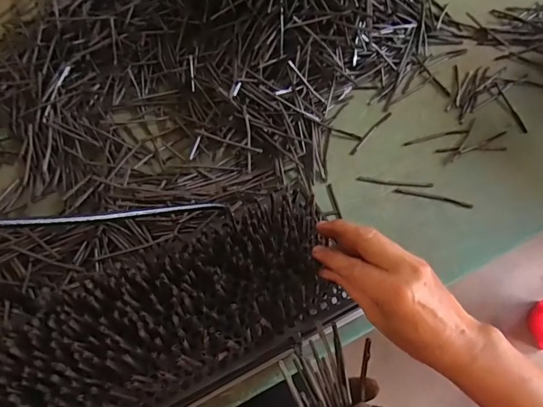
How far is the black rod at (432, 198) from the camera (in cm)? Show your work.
Endpoints: (394, 189), (473, 206)
Real size ≈ 10.4 cm
Size in the image = √((473 - 394)² + (206 - 189)²) = 81 px
Focal length ≈ 410 px
Distance from the camera = focal length × real size / size in the image = 410 × 10.4 / 81 = 52.6 cm
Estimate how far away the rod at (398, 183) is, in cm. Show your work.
Endpoints: (355, 179), (433, 186)
Real size ≈ 10.3 cm
Size in the image = √((433 - 355)² + (186 - 179)²) = 78 px
Distance from the camera = focal length × real size / size in the image = 410 × 10.3 / 78 = 54.1 cm
